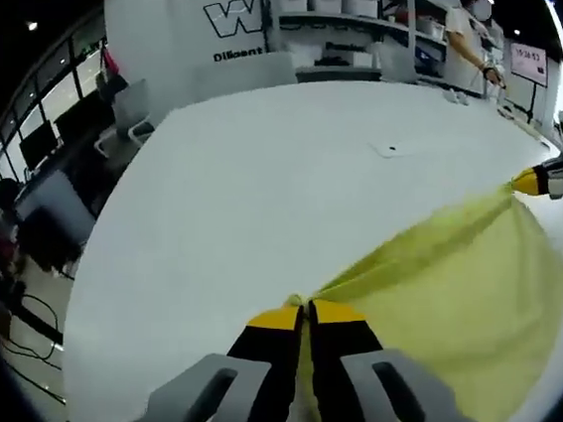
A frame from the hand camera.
Looking from the camera, how much further away is the spot at pixel (286, 46) than the spot at pixel (462, 206)? No need to be exact.
1.39 m

distance from the large white desk seen at (269, 200) to the cloth seen at (448, 309)? No need to be exact.
0.20 m

Is it the cloth seen at (448, 309) or the large white desk seen at (269, 200) that's closer to the camera?
the cloth

